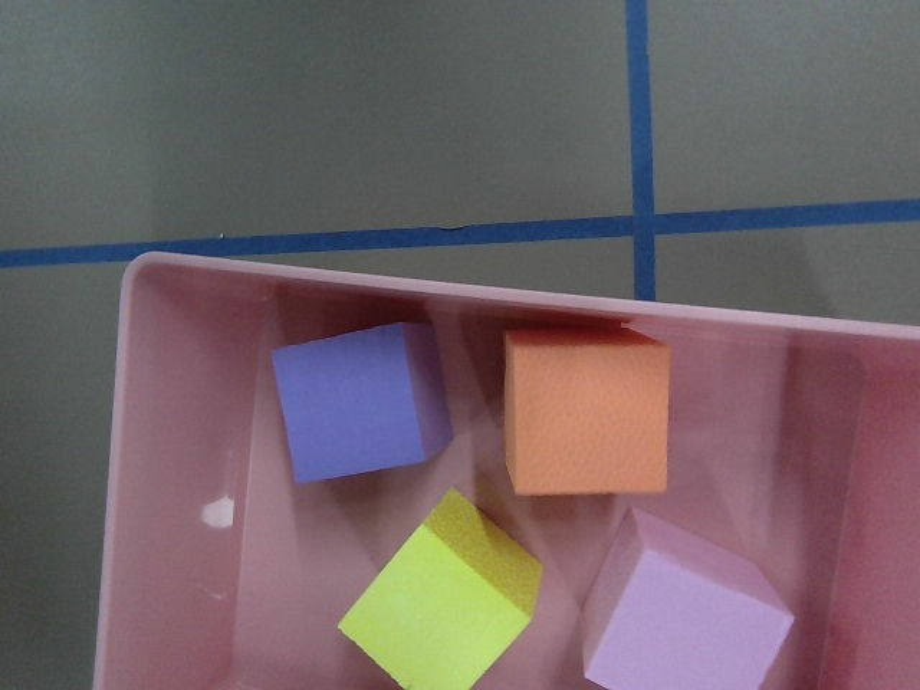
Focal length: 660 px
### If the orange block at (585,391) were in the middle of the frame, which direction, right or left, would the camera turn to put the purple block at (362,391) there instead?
left

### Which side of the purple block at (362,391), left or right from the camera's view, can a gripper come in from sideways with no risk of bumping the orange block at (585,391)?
left

